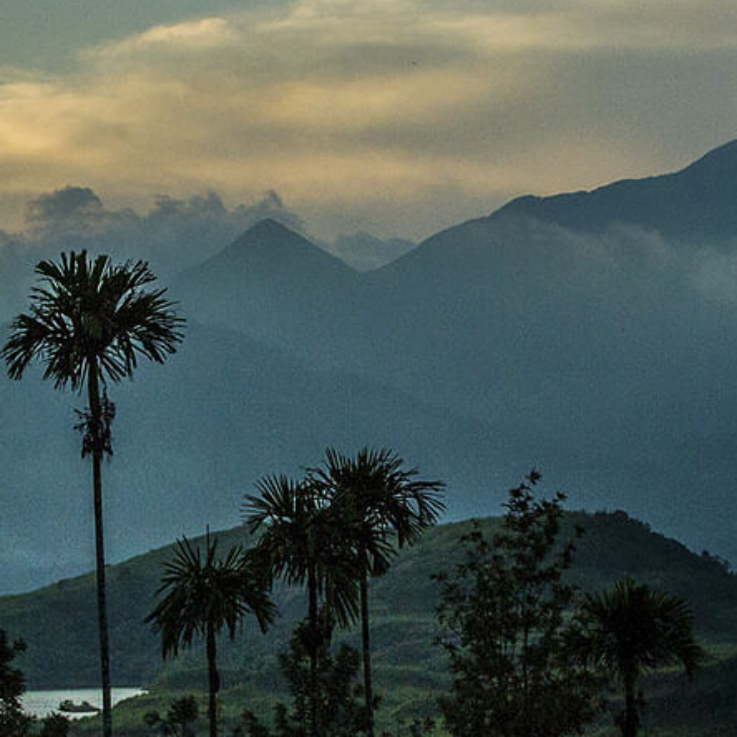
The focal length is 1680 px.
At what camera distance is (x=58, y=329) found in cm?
4221

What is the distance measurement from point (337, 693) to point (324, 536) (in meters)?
12.4

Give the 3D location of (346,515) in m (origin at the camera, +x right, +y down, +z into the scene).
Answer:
(-0.72, 4.73, 53.92)

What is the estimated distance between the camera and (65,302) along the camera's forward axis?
4234cm

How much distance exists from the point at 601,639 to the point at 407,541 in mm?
9769

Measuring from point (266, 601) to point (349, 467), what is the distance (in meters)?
8.07

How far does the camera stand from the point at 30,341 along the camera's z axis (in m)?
41.6

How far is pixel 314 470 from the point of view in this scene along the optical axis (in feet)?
186

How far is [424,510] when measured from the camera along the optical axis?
52.8 m

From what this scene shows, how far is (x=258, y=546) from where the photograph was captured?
188ft

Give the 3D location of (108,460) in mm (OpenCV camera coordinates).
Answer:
(-7052, 2512, 45438)

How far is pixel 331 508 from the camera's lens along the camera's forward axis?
54477 mm

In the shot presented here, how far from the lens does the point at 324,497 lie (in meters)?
55.5

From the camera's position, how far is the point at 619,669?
4671cm

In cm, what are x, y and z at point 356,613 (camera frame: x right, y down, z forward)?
(-43, 838, 5736)
